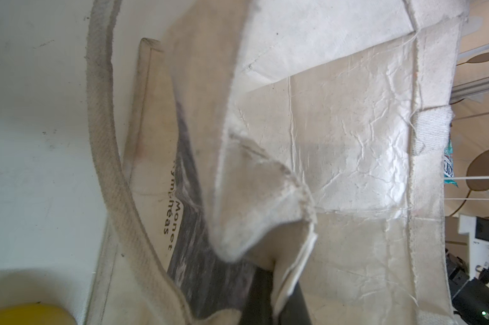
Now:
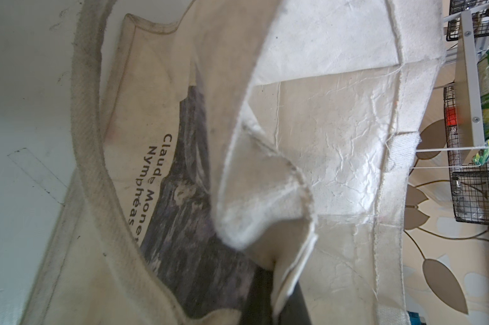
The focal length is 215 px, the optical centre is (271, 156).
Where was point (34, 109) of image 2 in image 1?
[126, 132]
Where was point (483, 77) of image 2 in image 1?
out of view
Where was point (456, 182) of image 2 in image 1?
out of view
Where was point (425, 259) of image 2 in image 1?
hidden
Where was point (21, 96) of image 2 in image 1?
[119, 121]
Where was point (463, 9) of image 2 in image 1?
out of view
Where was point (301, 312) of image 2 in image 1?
on the gripper
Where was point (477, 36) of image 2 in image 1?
out of view
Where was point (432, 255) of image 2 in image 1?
out of view
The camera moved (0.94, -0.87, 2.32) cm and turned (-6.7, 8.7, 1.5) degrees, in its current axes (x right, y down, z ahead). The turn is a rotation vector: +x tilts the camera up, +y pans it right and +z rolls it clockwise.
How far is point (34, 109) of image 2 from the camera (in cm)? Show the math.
In image 1: (126, 132)
Lens distortion: small
With the camera's turn undone = (126, 132) rotated by (6.7, -8.7, -1.5) degrees = (68, 106)
Shift in x = 68 - 34 = 34 px
Pixels from centre = 68 - 271 = -203 px
Depth = (focal length × move right - pixels from centre × move ahead) / shift = (215 × 0.94 - (-203) × 2.32) / 34 = (202.1 - (-470.96)) / 34 = 673.06 / 34 = 19.8 cm
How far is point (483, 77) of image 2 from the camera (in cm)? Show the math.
In image 1: out of view, so can't triangulate
Estimated depth ≈ 31.8 cm
